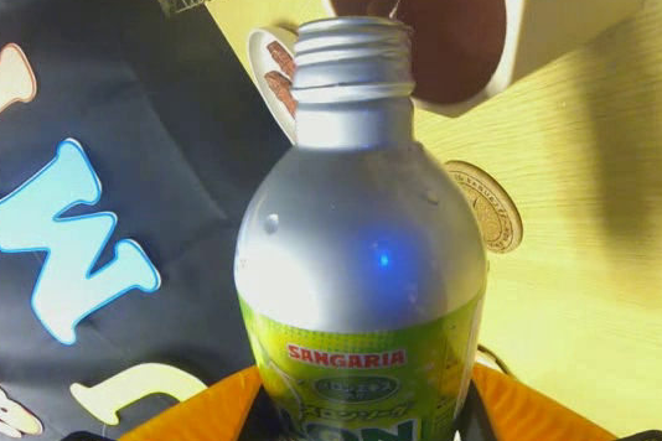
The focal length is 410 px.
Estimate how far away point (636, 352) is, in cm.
26.2
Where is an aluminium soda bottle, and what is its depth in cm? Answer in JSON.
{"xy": [361, 248], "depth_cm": 7.9}
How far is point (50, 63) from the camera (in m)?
0.569
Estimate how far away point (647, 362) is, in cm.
25.4
